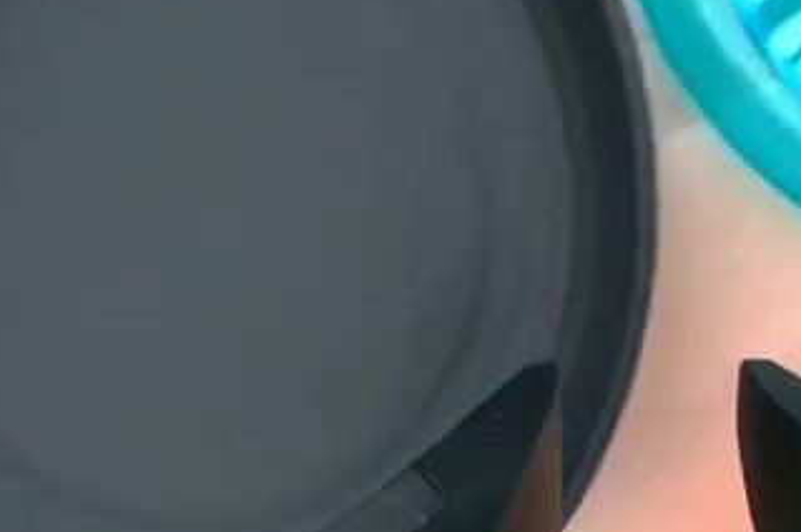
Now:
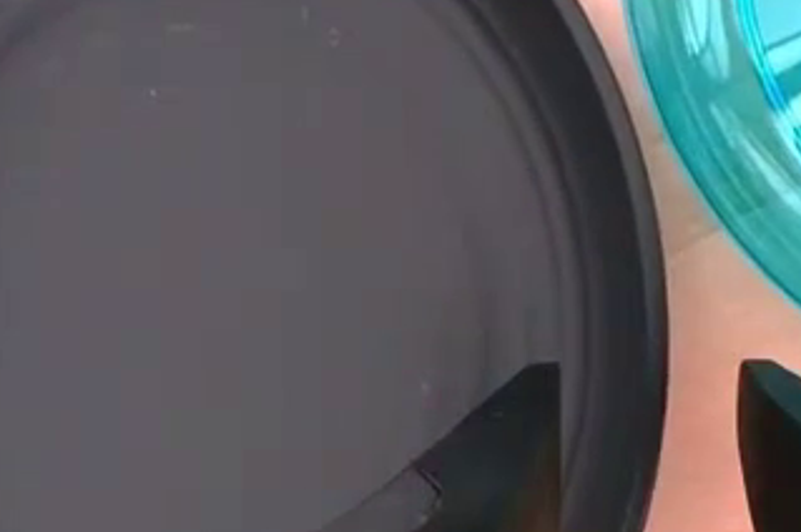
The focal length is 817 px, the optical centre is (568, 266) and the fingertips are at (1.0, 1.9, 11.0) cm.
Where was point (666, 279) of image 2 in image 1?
[656, 167]
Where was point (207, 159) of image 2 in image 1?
[214, 62]
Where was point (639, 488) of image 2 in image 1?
[623, 369]
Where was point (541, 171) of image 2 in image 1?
[538, 68]
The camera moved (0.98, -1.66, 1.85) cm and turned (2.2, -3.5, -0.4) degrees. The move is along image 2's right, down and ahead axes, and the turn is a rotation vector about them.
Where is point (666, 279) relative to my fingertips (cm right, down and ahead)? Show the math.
Match in image 1: (656, 167)
Lens distortion: small
With the camera's turn undone = (656, 167) rotated by (-2.2, 3.5, 0.4) degrees = (707, 199)
Disparity in y = 199 - 279 = -80 px
Pixels from centre = 199 - 266 = -67 px
Depth = (focal length × move down - pixels from centre × move ahead) / disparity = (817 × (-1.66) - (-67) × 1.85) / (-80) = (-1356.22 - (-123.95)) / (-80) = -1232.27 / (-80) = 15.4 cm
Right of the camera = (x - centre x) × depth / focal length = (666 - 568) × 15.4 / 817 = 1.8 cm
Down from the camera = (y - centre y) × depth / focal length = (279 - 266) × 15.4 / 817 = 0.2 cm
From the fingertips = (right, down, depth) - fingertips = (1.8, 0.2, 15.4) - (1.0, 1.9, 11.0) = (0.8, -1.7, 4.4) cm
Between the fingers? no
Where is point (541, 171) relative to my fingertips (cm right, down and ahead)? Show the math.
Match in image 1: (538, 68)
Lens distortion: small
With the camera's turn undone = (538, 68) rotated by (-2.2, 3.5, 0.4) degrees = (589, 101)
Disparity in y = 101 - 171 = -70 px
Pixels from centre = 101 - 266 = -165 px
Depth = (focal length × move down - pixels from centre × move ahead) / disparity = (817 × (-1.66) - (-165) × 1.85) / (-70) = (-1356.22 - (-305.25)) / (-70) = -1050.97 / (-70) = 15.0 cm
Right of the camera = (x - centre x) × depth / focal length = (541 - 568) × 15.0 / 817 = -0.5 cm
Down from the camera = (y - centre y) × depth / focal length = (171 - 266) × 15.0 / 817 = -1.7 cm
From the fingertips = (right, down, depth) - fingertips = (-0.5, -1.7, 15.0) - (1.0, 1.9, 11.0) = (-1.5, -3.6, 4.0) cm
Between the fingers? no
